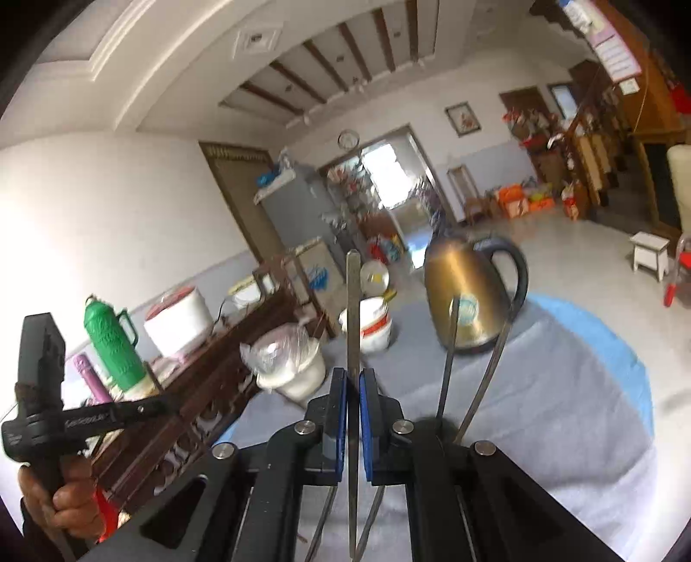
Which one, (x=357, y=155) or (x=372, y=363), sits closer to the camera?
(x=372, y=363)

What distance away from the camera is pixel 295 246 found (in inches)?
121.05

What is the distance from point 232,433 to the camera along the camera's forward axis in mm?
572

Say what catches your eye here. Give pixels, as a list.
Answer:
- flat steel utensil handle (353,311)

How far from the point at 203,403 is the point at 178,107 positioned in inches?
100.12

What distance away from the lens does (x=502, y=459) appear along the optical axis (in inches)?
2.43

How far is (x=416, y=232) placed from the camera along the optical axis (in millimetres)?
4709

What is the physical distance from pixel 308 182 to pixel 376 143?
200.1 centimetres

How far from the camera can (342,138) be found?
3.991 m

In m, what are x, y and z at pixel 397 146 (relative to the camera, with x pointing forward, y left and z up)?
(3.988, -0.841, 2.751)

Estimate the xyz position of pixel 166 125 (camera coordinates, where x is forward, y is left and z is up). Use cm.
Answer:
(163.1, 175.4, 171.6)

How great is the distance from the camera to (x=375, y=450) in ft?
0.246

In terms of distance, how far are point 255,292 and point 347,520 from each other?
5.798 feet

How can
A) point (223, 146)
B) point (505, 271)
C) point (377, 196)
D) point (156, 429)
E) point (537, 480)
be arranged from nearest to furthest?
point (537, 480) < point (156, 429) < point (505, 271) < point (223, 146) < point (377, 196)

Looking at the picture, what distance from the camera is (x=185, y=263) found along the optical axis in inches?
69.76

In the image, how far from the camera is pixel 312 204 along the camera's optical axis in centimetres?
282.9

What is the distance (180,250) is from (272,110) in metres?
2.389

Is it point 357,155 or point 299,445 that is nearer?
point 299,445
